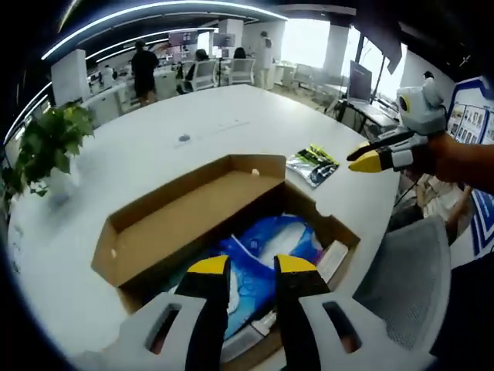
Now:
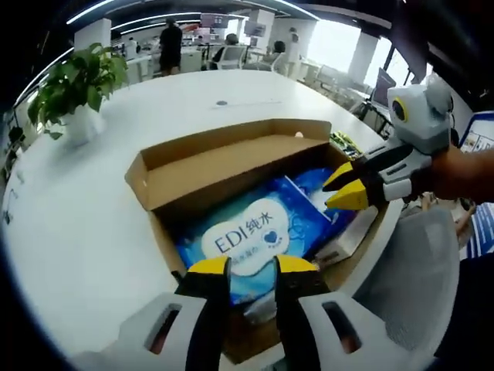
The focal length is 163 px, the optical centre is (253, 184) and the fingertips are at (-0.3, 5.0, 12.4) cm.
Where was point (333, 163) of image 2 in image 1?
[293, 202]
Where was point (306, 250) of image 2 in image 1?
[257, 307]
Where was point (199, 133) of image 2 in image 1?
[157, 189]
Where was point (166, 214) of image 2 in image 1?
[134, 283]
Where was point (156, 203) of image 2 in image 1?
[123, 279]
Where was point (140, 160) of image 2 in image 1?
[107, 228]
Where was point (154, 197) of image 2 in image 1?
[121, 271]
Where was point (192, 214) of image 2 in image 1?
[159, 274]
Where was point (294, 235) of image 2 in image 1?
[245, 292]
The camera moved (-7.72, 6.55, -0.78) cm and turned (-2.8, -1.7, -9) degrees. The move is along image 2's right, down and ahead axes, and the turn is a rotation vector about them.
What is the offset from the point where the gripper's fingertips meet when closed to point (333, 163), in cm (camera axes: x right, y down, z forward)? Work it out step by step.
Match in image 1: (293, 202)
Lens distortion: too large to triangulate
Estimated depth ≈ 26.8 cm
Right of the camera ≈ 14.6 cm
Down from the camera ≈ -3.7 cm
Offset = (right, down, depth) - fingertips = (14.6, -3.7, 26.8) - (-0.3, 5.0, 12.4) = (14.9, -8.7, 14.4) cm
Between the fingers? no
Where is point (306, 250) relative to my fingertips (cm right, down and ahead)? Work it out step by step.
Match in image 1: (257, 307)
Lens distortion: too large to triangulate
Estimated depth ≈ 17.8 cm
Right of the camera ≈ 6.5 cm
Down from the camera ≈ 8.1 cm
Offset = (right, down, depth) - fingertips = (6.5, 8.1, 17.8) - (-0.3, 5.0, 12.4) = (6.8, 3.1, 5.4) cm
Between the fingers? no
